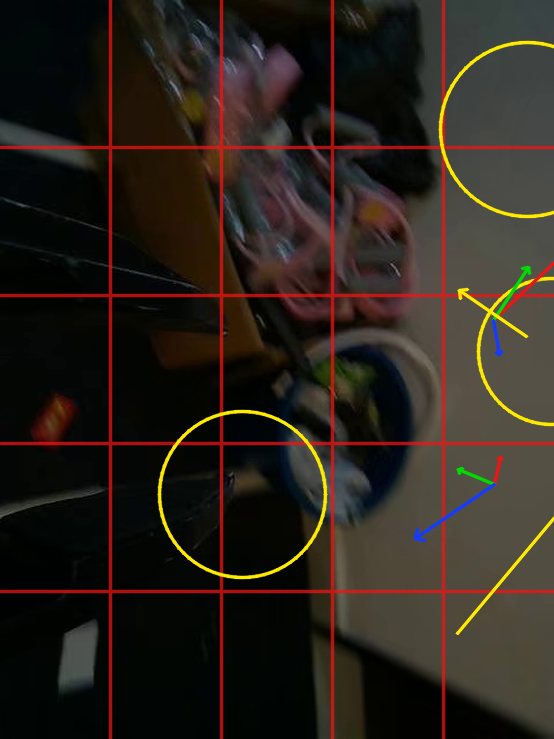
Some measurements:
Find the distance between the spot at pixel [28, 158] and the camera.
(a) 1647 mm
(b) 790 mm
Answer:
b
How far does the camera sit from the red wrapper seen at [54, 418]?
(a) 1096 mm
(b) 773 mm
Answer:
b
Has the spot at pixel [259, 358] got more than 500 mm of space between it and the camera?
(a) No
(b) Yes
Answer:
b
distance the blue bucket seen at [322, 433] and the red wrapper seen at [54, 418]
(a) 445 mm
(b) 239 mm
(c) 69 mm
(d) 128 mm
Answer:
a
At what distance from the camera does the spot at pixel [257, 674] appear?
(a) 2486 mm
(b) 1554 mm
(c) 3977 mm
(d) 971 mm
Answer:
d
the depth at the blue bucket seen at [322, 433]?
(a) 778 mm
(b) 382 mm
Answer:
a
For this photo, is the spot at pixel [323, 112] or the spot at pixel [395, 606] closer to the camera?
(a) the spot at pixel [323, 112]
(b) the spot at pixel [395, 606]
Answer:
a
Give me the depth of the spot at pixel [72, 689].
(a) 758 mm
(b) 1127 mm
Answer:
a
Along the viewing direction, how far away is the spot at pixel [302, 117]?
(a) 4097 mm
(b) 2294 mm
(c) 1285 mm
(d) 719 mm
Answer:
d
